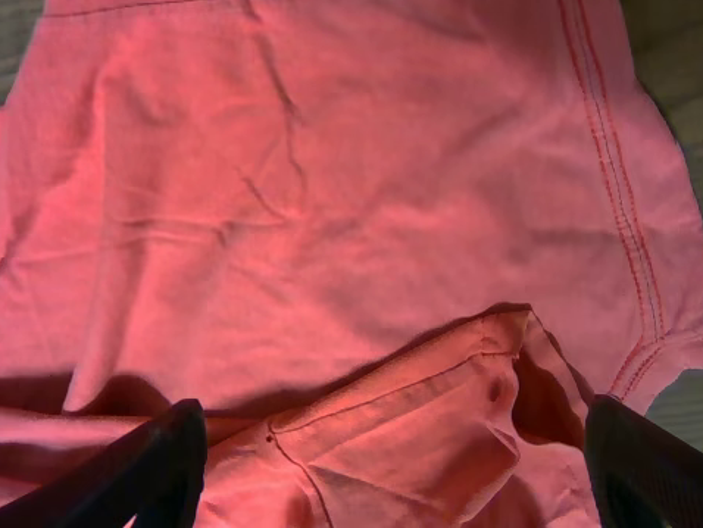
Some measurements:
How far ahead of the fingertips is the red cloth located at 266,180, measured along the gripper's pointing direction? [centimeters] Answer in JSON. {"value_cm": 13.1}
How much should the claw move across and up or down to aim at the red cloth located at 266,180? [centimeters] Answer in JSON. Use signs: + is right and down. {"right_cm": -5.5, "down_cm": -1.7}
